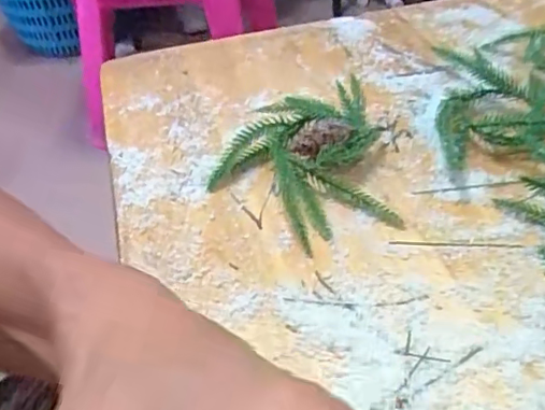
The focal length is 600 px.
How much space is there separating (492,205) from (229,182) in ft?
0.539

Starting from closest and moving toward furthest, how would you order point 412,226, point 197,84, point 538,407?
1. point 538,407
2. point 412,226
3. point 197,84

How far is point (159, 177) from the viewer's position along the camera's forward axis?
40.2cm

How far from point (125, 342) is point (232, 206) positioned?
222mm

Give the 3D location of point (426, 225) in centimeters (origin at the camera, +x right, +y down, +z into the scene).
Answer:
(9.0, 1.2, 34.8)

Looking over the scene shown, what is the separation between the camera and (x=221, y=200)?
37.9 cm

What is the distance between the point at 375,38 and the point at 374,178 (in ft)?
0.606

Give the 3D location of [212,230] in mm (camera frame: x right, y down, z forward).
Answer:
(-36, 15, 366)

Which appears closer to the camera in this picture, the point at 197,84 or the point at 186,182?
the point at 186,182

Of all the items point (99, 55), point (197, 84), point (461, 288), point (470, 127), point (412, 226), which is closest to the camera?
point (461, 288)

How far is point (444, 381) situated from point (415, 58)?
288 mm

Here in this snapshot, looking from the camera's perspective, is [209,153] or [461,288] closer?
[461,288]

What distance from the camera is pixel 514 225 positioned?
1.114 feet

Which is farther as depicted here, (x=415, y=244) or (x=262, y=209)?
(x=262, y=209)

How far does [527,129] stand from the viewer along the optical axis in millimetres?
375

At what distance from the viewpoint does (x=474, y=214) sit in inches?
13.78

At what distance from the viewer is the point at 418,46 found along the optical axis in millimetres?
492

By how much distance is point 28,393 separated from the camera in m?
0.563

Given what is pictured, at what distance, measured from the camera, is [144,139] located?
434 millimetres

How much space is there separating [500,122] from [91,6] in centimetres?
139.2

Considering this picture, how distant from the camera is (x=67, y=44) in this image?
6.526 ft

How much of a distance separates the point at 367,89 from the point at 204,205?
0.532 feet

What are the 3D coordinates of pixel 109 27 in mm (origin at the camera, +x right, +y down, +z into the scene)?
(-433, -471, 1613)
